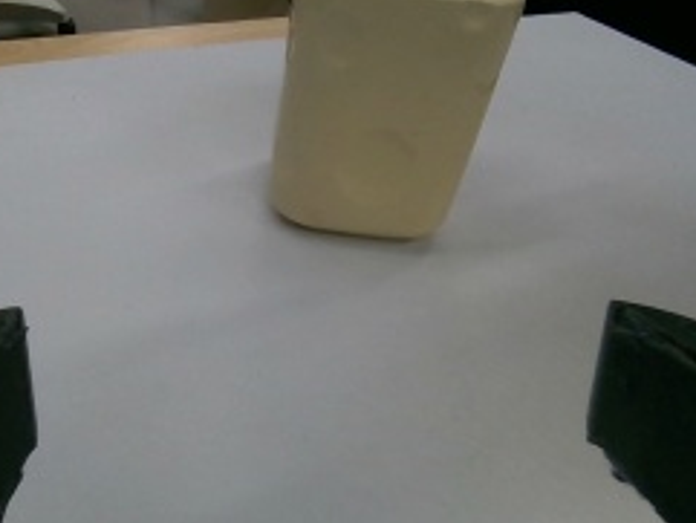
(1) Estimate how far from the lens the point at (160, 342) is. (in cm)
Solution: 22.3 centimeters.
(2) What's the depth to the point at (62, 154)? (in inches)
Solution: 12.1 inches.
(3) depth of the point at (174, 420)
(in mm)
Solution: 198 millimeters.
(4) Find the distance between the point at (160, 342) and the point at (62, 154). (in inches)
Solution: 5.6 inches.
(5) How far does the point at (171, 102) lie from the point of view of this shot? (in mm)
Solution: 370 millimeters.
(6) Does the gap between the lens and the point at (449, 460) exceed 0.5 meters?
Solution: No.
